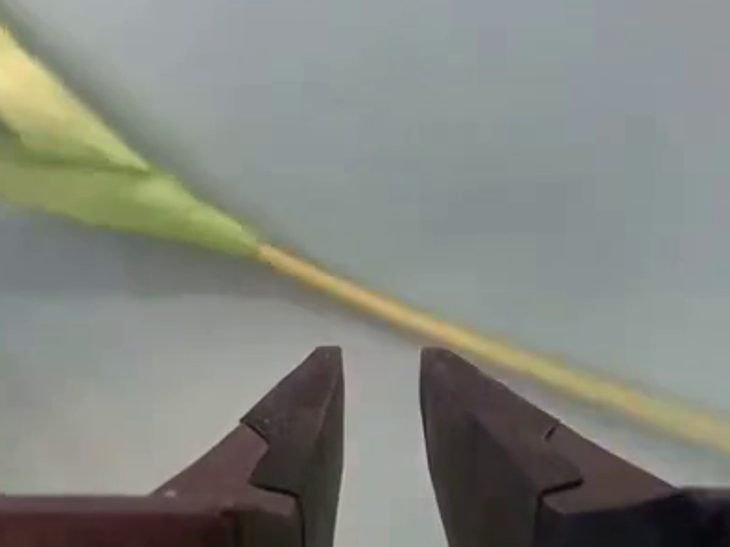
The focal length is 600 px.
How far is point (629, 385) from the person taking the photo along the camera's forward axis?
146 millimetres

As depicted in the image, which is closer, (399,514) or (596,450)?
(596,450)

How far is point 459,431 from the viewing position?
0.083m

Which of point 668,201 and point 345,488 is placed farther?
point 345,488

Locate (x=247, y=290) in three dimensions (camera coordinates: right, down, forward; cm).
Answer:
(-3.0, 0.4, 15.2)

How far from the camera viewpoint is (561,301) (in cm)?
14.1

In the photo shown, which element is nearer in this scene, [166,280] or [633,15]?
[633,15]

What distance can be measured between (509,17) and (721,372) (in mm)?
94

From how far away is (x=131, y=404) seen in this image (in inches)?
6.58

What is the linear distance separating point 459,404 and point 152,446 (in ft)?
0.396

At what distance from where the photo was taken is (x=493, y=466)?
72mm

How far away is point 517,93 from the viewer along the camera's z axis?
12.9 centimetres

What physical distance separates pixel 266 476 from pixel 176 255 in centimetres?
10.2

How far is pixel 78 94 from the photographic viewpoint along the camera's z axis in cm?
14.2

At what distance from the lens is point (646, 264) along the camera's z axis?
13.6 cm

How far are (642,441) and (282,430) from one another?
0.369 ft

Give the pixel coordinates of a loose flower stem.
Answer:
(478, 347)

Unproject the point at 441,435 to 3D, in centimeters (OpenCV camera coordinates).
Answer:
(1.1, 2.4, 9.0)
